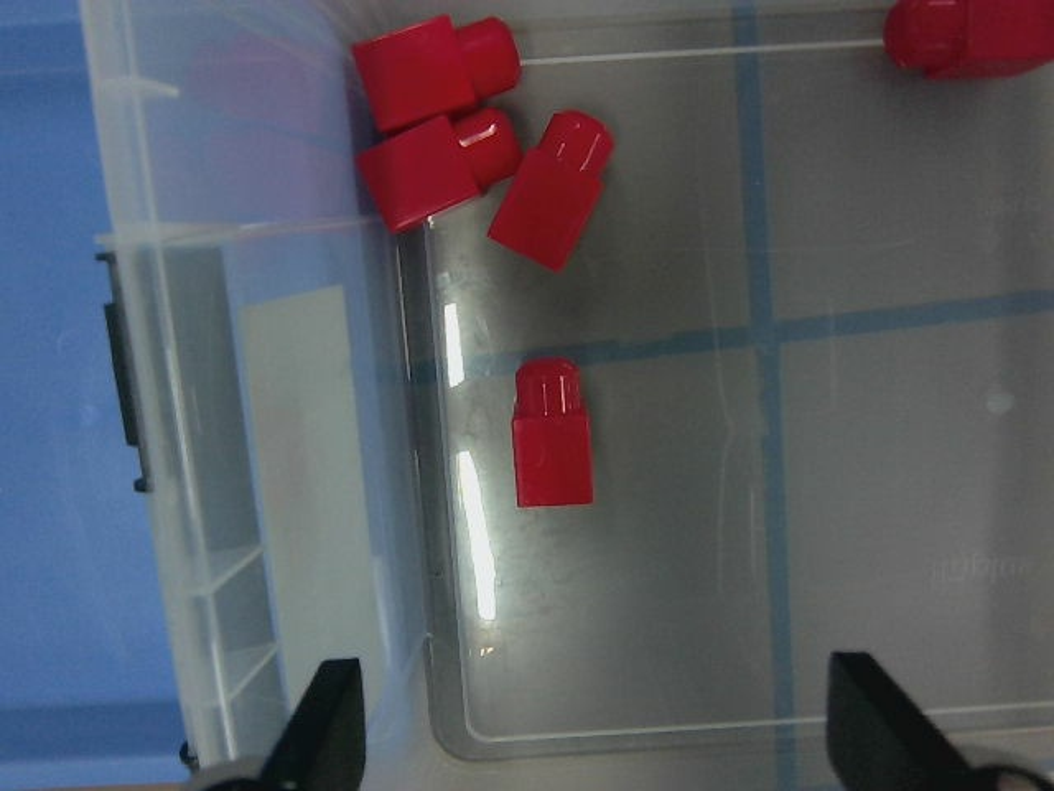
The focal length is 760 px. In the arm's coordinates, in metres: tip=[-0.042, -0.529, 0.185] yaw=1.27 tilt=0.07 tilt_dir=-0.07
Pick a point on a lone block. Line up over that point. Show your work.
Lone block: pixel (552, 434)
Spot straight below the gripper: (559, 477)
Gap right in the picture: about -0.002 m
Gap up in the picture: about 0.018 m
Picture right, in the arm's axes = (cos(yaw), sin(yaw)) = (cos(1.27), sin(1.27)) = (0.296, 0.955)
Picture up, in the arm's axes = (-sin(yaw), cos(yaw)) = (-0.955, 0.296)
Move = gap right * picture right + gap up * picture up = -0.002 * (0.296, 0.955) + 0.018 * (-0.955, 0.296) = (-0.018, 0.003) m
Goal = tip + move = (-0.042, -0.529) + (-0.018, 0.003) = (-0.060, -0.526) m
Length of the move = sqrt((-0.018)^2 + 0.003^2) = 0.018 m
Lined up before the move (within 0.02 m)? 0.018 < 0.02, so yes
